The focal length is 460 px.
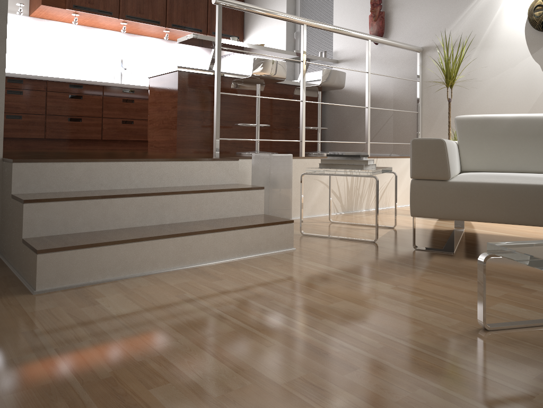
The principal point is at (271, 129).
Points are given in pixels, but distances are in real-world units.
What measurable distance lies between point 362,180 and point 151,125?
85.0 inches

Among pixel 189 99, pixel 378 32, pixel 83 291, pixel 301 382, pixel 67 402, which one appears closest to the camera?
pixel 67 402

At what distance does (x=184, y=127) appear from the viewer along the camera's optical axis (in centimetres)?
427

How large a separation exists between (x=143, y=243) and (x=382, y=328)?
39.1 inches

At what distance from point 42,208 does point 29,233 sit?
0.34 feet

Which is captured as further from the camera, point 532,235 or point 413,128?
point 413,128

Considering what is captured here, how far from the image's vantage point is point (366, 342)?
4.13 feet

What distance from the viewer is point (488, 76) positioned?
13.0 feet

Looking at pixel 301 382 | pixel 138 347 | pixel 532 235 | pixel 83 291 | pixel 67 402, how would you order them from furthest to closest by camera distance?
1. pixel 532 235
2. pixel 83 291
3. pixel 138 347
4. pixel 301 382
5. pixel 67 402

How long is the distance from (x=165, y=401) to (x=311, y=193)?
8.51 feet

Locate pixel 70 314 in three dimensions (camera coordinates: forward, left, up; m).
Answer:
(1.43, 0.62, -0.57)

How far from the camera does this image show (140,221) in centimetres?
213

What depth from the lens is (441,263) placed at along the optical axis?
7.03 feet

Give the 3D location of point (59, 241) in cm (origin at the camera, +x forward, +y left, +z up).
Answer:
(178, 81, -43)

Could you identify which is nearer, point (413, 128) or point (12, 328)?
point (12, 328)

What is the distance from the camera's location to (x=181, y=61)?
6.84 metres

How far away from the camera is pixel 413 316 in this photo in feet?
4.77

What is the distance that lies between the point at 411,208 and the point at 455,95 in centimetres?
222

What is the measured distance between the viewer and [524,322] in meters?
1.40

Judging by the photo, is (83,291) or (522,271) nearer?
(83,291)

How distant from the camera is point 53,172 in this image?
83.9 inches

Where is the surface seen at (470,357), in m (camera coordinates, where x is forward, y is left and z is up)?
(1.18, -0.50, -0.58)

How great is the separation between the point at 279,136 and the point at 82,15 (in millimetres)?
2777
